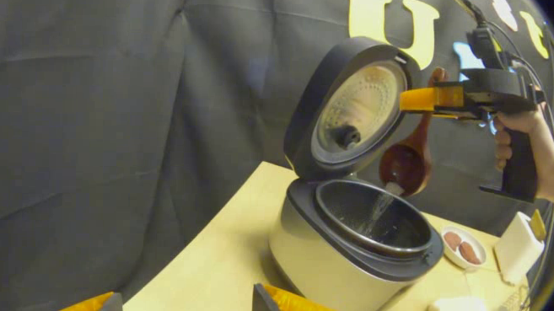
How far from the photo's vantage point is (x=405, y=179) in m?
0.384

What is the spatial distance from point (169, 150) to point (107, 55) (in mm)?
479

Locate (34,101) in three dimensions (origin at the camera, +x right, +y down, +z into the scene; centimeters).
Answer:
(-50.9, -14.9, 39.6)

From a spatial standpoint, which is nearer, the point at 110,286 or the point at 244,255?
the point at 244,255

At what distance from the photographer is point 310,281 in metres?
0.351

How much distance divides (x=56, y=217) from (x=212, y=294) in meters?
0.506

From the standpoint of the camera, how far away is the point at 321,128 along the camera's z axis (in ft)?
1.325

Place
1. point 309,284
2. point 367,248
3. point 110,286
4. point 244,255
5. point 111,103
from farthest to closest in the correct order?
point 110,286 > point 111,103 > point 244,255 > point 309,284 > point 367,248

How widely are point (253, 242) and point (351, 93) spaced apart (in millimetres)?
351

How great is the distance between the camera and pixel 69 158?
521 millimetres

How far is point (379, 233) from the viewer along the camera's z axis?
0.479 m

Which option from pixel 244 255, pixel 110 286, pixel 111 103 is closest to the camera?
pixel 244 255

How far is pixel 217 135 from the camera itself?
0.932m

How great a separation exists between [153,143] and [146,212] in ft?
0.944

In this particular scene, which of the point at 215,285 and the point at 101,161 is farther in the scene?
the point at 101,161

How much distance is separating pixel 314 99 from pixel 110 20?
0.586 meters

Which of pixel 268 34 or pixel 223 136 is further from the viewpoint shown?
pixel 223 136

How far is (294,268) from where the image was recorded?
1.247ft

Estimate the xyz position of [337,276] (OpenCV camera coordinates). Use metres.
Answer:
(0.092, 0.172, 0.316)

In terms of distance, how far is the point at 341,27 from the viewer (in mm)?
778

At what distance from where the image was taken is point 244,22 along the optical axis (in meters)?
0.797

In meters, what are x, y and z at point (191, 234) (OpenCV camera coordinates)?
(-0.357, 0.397, 1.086)

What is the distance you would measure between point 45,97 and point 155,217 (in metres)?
0.674
